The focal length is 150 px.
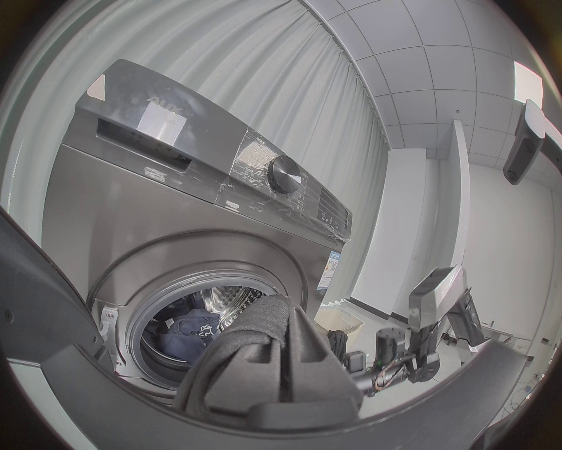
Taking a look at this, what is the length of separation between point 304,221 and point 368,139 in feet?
7.07

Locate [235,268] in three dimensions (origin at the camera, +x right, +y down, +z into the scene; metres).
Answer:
(-0.073, 0.070, 0.232)

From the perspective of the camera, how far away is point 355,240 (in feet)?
6.06

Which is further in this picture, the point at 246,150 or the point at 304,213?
the point at 304,213

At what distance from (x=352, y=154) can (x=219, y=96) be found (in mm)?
1390

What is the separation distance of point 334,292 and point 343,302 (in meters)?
0.56

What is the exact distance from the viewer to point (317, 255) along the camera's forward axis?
1.149ft

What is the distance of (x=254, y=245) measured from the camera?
0.24 metres

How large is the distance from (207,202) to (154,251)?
3.64 inches

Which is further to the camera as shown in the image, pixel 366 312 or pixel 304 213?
pixel 366 312

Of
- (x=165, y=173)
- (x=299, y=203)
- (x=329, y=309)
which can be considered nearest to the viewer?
(x=165, y=173)

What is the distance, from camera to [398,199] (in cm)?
214.9

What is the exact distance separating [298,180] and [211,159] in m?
0.14

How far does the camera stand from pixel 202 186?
0.553 ft

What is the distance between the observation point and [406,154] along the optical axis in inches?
86.48

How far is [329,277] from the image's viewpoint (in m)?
0.42

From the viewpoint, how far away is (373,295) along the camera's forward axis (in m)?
2.01

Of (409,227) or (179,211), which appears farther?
(409,227)

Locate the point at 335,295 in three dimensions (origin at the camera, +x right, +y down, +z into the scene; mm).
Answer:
(719, 946, 1844)

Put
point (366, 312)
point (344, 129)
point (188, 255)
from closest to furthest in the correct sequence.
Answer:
point (188, 255) → point (344, 129) → point (366, 312)

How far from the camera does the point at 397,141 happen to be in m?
2.19

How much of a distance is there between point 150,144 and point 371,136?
97.85 inches

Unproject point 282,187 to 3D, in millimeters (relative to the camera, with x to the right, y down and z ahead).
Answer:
(1, -54, 222)
